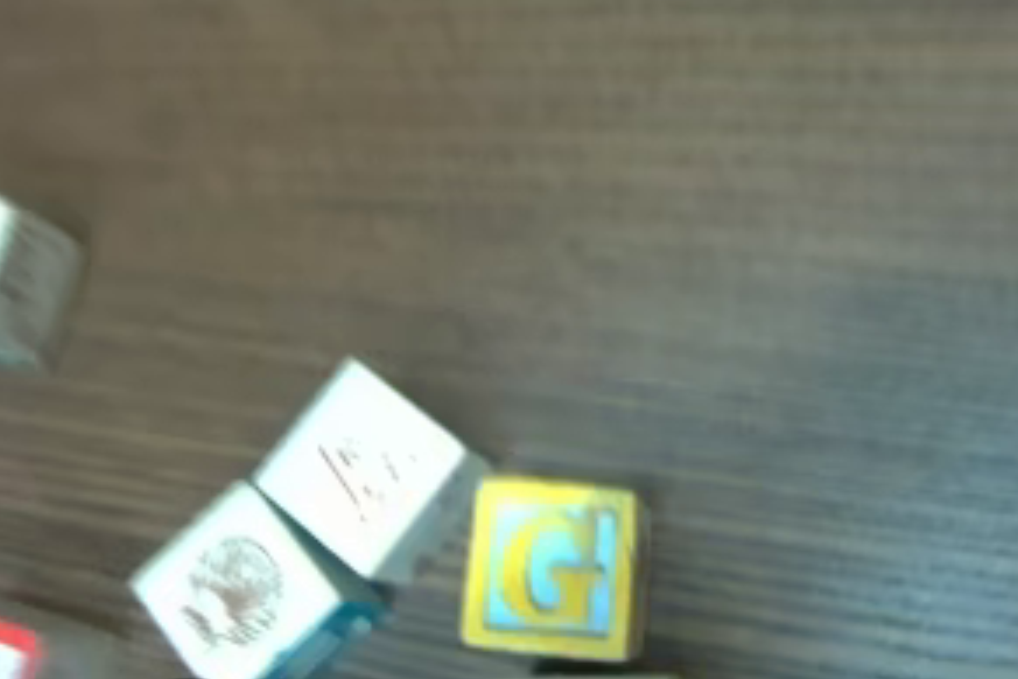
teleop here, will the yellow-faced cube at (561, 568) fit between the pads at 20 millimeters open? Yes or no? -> no
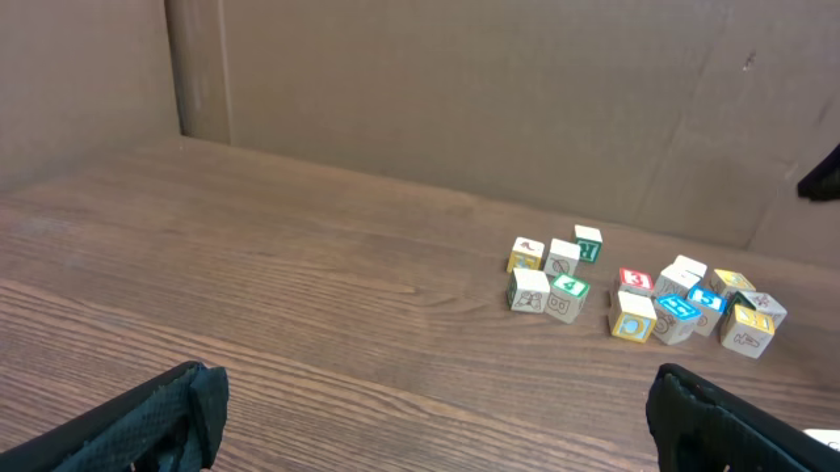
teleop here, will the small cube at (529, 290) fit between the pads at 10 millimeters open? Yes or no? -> no
